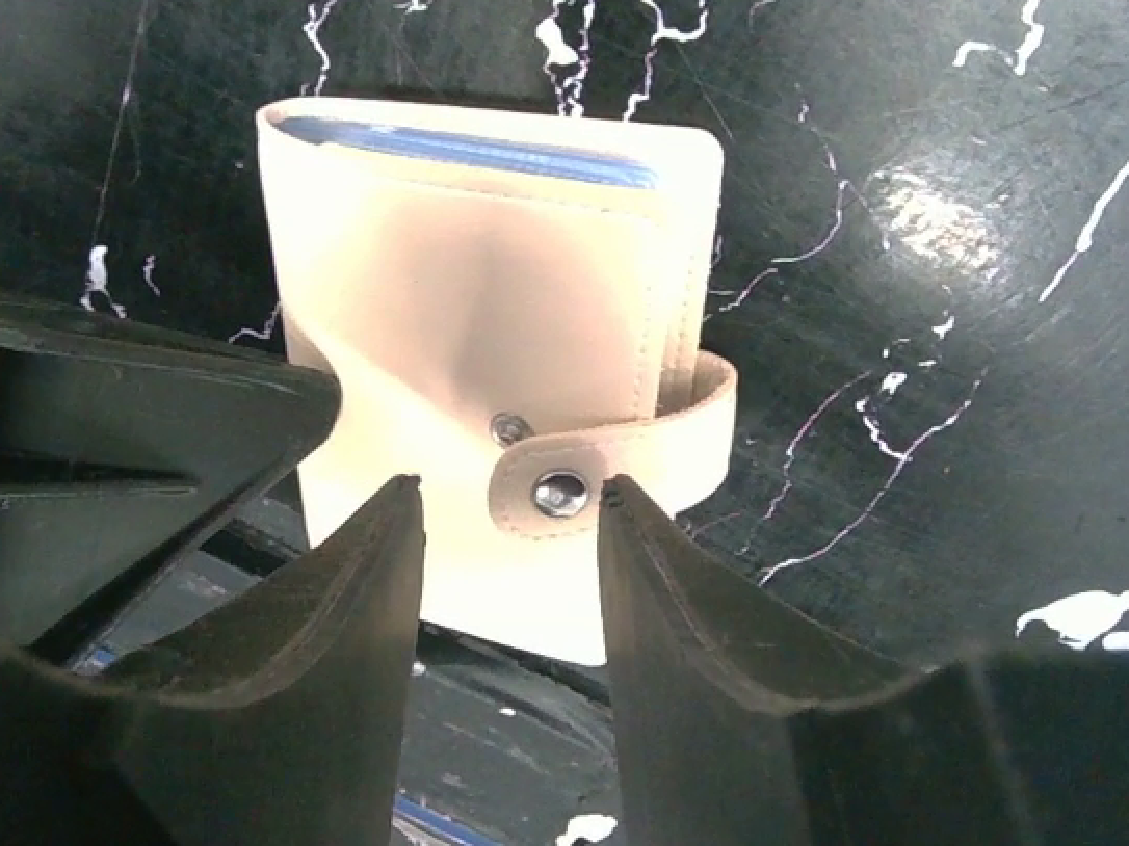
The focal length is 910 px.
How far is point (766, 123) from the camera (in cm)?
14.5
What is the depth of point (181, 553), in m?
0.16
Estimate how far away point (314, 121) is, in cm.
15.1
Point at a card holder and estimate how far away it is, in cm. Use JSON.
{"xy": [495, 233], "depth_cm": 15.0}
